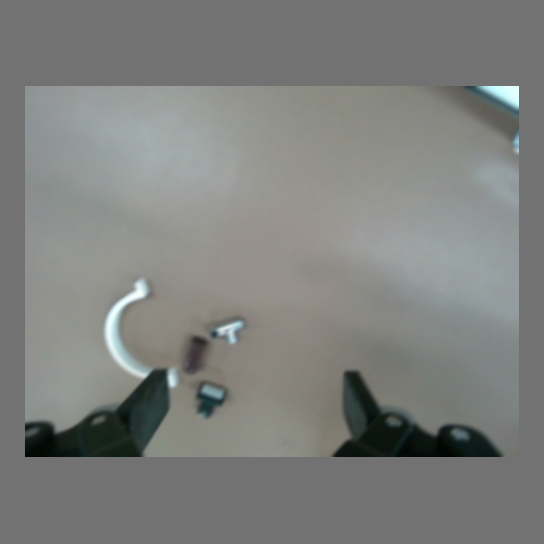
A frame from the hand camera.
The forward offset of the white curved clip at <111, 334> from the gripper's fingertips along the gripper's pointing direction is 34.9 cm.
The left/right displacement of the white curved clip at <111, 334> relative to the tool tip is 27.4 cm left.
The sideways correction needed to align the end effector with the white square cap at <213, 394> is 10.0 cm left.
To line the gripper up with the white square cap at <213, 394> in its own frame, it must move 18.4 cm down.
